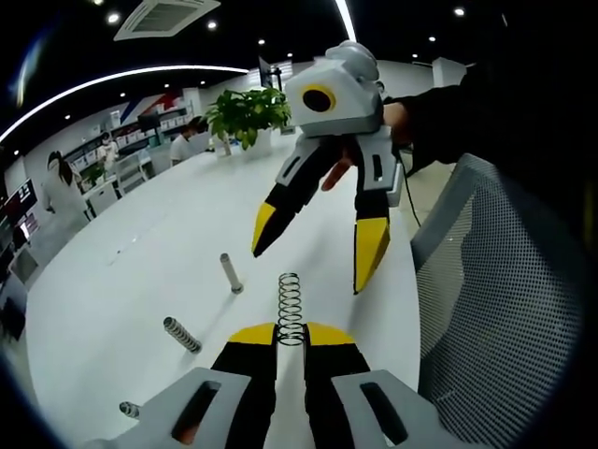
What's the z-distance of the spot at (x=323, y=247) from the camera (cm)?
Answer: 29.4
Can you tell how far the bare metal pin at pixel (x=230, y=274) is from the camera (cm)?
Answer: 22.2
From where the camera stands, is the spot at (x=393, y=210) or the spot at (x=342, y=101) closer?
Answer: spot at (x=342, y=101)
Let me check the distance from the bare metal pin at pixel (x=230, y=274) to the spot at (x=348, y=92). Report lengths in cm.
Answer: 21.9
